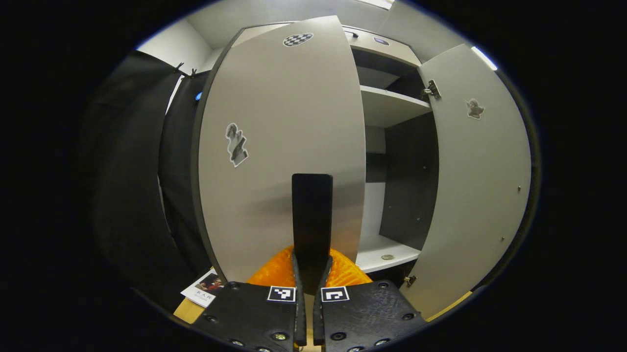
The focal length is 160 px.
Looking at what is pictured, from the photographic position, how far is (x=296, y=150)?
17.4cm

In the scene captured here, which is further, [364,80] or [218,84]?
[364,80]

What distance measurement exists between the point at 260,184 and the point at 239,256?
0.12 m

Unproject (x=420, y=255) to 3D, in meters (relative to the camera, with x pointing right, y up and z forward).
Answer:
(0.221, -0.177, 0.224)

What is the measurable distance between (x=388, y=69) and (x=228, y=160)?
45.3 cm

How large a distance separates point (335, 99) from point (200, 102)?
0.621ft

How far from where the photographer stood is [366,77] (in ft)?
1.18

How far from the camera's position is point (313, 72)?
166 millimetres

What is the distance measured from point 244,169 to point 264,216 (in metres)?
0.07

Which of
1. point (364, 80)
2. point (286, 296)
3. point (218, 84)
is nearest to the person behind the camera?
point (286, 296)

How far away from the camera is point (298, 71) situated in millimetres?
166

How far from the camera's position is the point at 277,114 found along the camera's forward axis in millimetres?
170

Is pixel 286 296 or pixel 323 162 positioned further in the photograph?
pixel 323 162

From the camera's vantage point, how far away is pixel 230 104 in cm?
16.6

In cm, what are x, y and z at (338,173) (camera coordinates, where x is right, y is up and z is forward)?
(3.1, 0.7, 17.5)

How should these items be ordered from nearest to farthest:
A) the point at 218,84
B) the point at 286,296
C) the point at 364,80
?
the point at 286,296 < the point at 218,84 < the point at 364,80

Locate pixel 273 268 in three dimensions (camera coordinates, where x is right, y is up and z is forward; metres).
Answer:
(-0.028, -0.077, 0.097)

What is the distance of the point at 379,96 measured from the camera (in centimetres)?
23.1

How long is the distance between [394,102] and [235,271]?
442mm

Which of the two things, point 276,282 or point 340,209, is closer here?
point 276,282

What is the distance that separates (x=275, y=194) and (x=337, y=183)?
0.07 metres

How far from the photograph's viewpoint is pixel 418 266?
0.22 metres

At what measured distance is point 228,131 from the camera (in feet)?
0.55
